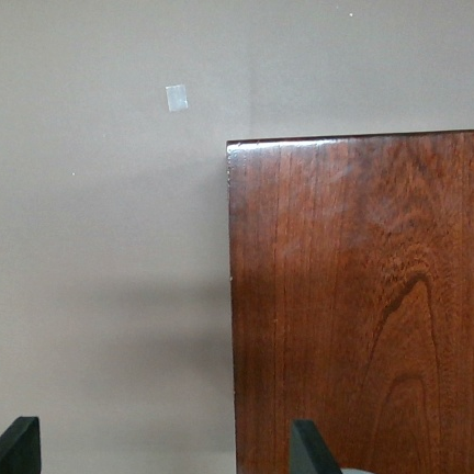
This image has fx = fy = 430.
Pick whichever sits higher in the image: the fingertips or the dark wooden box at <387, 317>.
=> The dark wooden box at <387, 317> is higher in the image.
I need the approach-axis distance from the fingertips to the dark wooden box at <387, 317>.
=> Around 7.6 inches to go.
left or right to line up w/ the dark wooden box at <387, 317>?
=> The answer is right.
